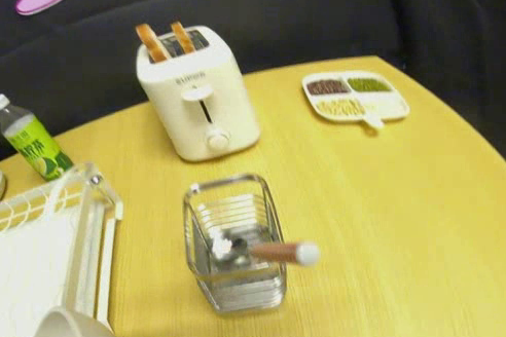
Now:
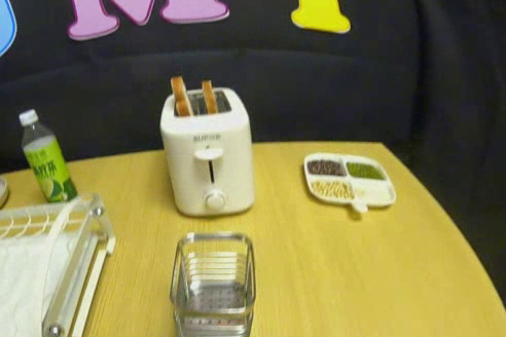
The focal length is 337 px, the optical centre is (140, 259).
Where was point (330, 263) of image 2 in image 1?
[358, 189]
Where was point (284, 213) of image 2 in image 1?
[295, 140]
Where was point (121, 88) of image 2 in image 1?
[89, 51]
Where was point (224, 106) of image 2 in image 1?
[201, 43]
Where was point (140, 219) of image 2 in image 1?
[143, 176]
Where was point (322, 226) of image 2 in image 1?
[339, 148]
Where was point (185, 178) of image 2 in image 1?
[180, 124]
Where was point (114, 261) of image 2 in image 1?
[126, 227]
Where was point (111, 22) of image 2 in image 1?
out of view
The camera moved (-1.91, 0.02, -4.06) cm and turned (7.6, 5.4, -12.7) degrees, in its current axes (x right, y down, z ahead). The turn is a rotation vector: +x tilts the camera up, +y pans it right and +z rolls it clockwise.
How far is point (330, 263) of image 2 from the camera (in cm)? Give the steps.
Same point in image 1: (358, 189)
Lens distortion: too large to triangulate
Estimated depth: about 40.0 cm
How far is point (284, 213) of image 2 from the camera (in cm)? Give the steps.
Same point in image 1: (295, 140)
Lens distortion: too large to triangulate
Estimated depth: about 49.0 cm
